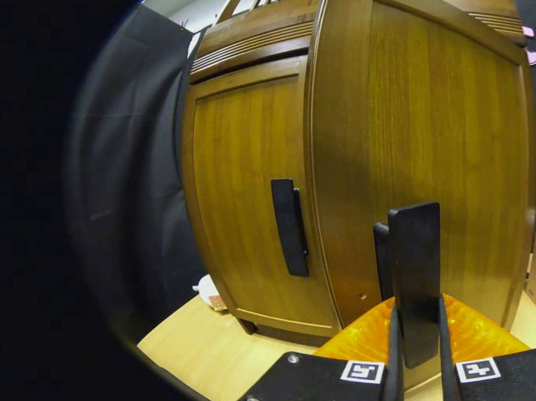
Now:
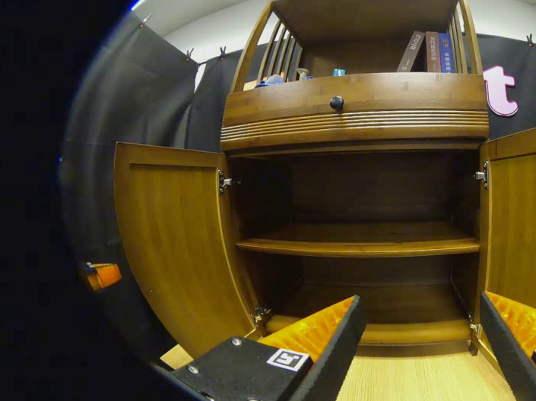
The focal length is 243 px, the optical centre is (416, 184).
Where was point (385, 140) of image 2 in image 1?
hidden
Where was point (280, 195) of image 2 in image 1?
hidden
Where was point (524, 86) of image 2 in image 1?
out of view
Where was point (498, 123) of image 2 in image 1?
hidden
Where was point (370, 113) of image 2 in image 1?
hidden
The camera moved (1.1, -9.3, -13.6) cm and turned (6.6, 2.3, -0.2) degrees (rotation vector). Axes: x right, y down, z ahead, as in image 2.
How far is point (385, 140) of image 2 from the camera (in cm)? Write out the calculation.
Same point in image 1: hidden, so can't triangulate
Depth by eye ≈ 43.8 cm
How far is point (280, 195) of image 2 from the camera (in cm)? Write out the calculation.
Same point in image 1: hidden, so can't triangulate
Depth by eye ≈ 69.0 cm
